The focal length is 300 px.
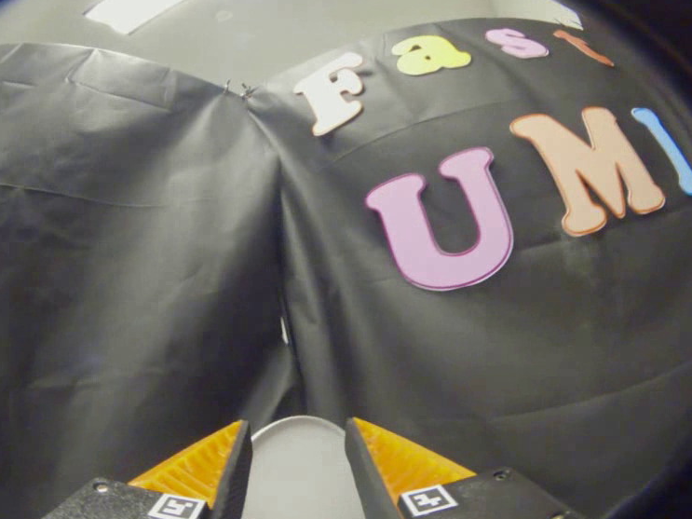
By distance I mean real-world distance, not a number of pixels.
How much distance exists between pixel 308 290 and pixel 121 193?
1.634 feet

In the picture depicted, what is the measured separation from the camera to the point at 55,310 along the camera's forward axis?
0.292 metres

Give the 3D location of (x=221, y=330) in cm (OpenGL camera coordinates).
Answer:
(-22.3, -14.5, -49.3)

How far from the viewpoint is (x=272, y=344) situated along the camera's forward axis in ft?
1.960

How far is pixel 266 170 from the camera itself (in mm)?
815

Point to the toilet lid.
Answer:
[297,494]

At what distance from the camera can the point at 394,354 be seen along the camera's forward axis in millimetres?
595

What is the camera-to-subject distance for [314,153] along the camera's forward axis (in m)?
0.856

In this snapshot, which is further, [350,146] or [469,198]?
[350,146]

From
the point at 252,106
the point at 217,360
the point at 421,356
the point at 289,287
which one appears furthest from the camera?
the point at 252,106

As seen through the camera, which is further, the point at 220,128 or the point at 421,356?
the point at 220,128

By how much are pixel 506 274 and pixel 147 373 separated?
26.30 inches

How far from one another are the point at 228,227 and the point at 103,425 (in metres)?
0.511

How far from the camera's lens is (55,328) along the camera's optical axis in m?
0.280

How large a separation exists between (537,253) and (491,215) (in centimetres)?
13.4

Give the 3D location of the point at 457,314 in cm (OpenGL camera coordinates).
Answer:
(22.7, -12.0, -56.4)

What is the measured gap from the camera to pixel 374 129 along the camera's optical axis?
2.507 ft

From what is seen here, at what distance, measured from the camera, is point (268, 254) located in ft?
2.263
